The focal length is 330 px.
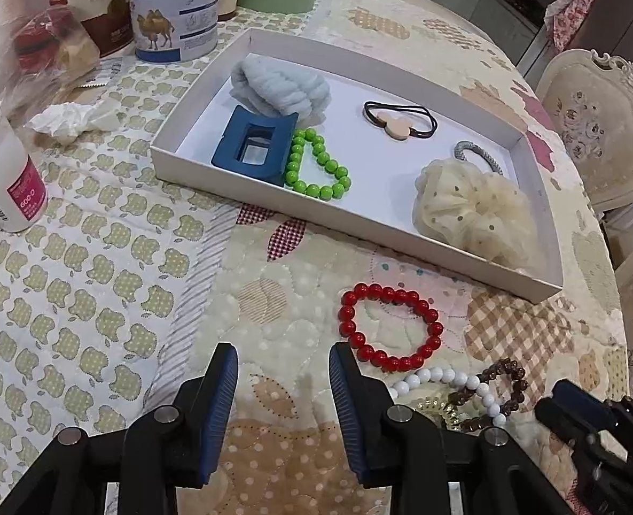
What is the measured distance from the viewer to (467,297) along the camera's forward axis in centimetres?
23.1

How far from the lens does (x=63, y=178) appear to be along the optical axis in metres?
0.194

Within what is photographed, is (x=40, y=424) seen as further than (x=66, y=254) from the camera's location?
No

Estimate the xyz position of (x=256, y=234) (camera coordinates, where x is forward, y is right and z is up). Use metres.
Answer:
(0.213, -0.039, 0.015)

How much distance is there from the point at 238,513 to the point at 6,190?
9.60 inches

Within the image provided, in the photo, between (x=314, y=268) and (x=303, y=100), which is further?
(x=303, y=100)

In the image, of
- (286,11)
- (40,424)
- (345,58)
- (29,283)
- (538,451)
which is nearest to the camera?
(40,424)

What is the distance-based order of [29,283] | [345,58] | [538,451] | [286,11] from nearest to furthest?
1. [29,283]
2. [538,451]
3. [345,58]
4. [286,11]

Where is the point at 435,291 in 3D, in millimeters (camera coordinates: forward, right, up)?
(226, 86, -24)

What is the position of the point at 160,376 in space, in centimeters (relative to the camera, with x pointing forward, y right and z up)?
(15.9, -8.6, -6.6)

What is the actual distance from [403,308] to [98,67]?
1.260ft

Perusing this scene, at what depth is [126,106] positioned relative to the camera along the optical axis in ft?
0.794

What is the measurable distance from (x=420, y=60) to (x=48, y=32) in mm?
468

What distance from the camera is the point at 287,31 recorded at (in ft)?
1.168

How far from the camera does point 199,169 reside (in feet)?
0.629

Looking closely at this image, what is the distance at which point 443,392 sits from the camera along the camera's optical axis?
19.4cm

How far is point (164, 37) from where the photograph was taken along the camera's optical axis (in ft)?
0.832

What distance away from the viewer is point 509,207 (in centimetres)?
24.6

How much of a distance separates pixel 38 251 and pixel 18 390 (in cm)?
9.7

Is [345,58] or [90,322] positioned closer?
[90,322]

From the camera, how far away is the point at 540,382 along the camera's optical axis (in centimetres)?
21.5

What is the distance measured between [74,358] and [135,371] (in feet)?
0.136

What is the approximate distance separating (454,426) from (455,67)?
1.623 feet
